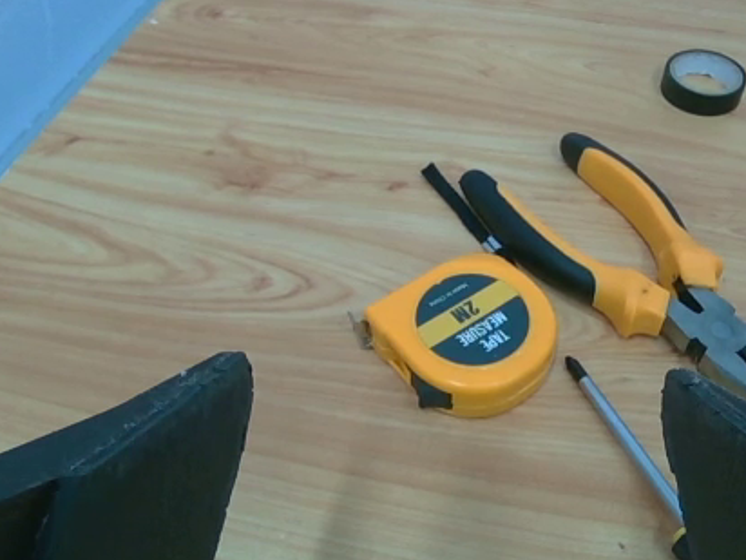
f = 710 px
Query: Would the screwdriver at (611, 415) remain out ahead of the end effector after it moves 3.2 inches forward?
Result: No
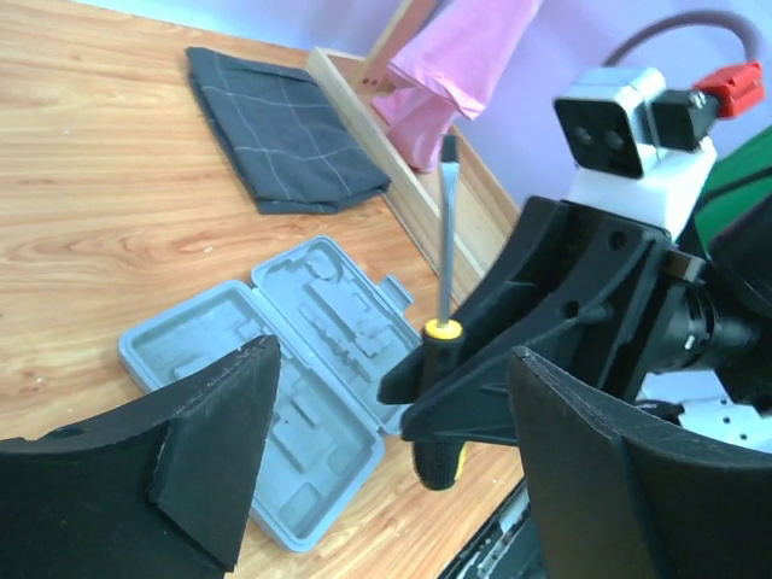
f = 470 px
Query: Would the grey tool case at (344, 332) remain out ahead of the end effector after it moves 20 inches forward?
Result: No
